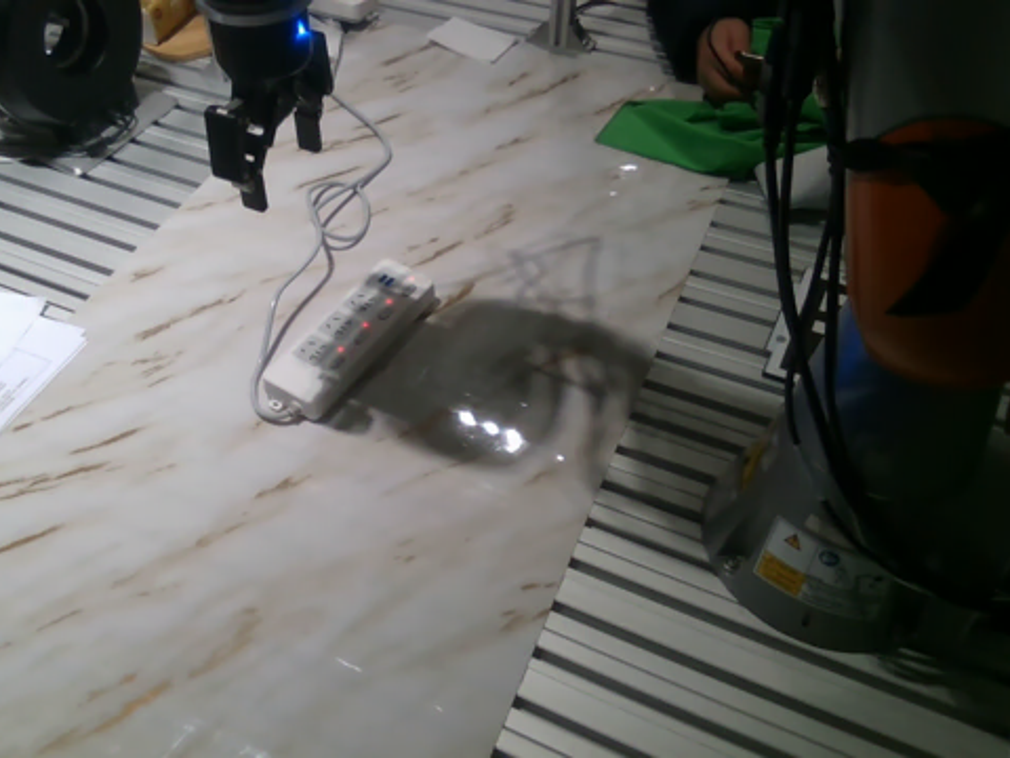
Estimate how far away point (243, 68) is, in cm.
72.7
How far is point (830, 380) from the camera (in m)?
0.687
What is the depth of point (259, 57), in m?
0.719
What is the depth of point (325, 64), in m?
0.820
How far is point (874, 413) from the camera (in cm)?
66.8
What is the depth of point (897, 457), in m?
0.659
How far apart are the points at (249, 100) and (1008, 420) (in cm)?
59.4
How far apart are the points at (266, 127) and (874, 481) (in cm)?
51.9
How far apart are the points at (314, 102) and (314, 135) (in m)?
0.036
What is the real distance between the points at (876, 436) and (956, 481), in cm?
6.1
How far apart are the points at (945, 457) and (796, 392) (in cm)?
10.5
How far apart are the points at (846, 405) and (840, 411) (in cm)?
0.6
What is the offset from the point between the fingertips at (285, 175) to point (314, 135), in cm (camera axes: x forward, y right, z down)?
1.1, 2.5, -3.8
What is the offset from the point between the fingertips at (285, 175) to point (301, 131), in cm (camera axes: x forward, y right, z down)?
1.4, 1.3, -4.2
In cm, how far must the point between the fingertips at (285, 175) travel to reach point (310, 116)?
5.5
